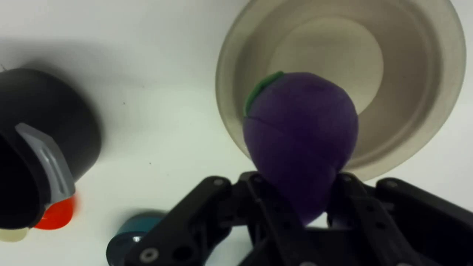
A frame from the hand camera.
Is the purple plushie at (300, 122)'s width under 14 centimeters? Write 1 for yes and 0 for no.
1
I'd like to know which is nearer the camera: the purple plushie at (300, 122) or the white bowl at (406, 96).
the purple plushie
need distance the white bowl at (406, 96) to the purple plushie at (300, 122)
109 millimeters
